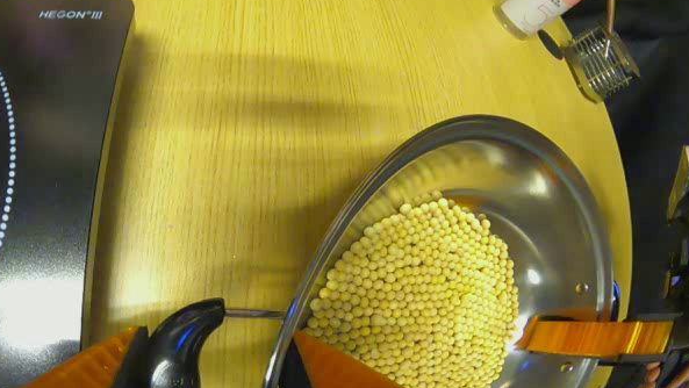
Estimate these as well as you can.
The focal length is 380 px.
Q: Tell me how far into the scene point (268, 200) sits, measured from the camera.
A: 0.192 metres.
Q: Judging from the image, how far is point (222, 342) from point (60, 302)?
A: 0.086 metres.
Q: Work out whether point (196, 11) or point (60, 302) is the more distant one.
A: Point (196, 11).
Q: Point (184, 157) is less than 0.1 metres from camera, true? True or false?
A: False.
